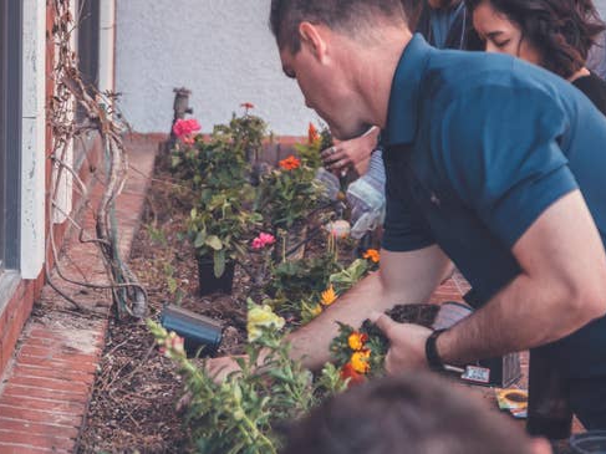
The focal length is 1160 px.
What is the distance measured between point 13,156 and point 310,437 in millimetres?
2873

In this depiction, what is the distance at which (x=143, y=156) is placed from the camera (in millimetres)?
7351

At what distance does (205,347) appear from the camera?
3.17m

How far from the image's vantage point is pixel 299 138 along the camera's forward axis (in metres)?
7.92

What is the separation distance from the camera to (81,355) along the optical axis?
12.0 ft

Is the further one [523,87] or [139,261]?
[139,261]

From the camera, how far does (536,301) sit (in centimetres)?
219

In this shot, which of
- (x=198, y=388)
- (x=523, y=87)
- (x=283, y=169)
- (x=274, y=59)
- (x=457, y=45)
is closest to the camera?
(x=523, y=87)

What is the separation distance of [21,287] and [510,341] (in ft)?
6.31

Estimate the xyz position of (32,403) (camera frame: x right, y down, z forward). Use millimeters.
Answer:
(-754, 494, 3212)

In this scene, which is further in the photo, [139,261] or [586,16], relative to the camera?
[139,261]

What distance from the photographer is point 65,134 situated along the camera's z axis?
4.22 m

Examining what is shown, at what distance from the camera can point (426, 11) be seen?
4.77m

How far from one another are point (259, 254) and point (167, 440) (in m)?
2.27

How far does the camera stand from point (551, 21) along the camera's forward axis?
3534 millimetres

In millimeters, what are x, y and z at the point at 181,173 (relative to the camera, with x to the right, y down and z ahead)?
(-671, -295, 6366)

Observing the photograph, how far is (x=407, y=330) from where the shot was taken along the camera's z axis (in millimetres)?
2643

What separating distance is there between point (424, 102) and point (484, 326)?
0.47m

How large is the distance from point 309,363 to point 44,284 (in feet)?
5.43

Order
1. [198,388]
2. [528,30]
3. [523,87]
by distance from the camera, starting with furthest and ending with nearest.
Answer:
[528,30] → [198,388] → [523,87]

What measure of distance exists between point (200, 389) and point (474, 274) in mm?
653

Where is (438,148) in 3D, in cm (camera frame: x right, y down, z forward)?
(26, -15, 226)

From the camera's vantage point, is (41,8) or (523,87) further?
(41,8)
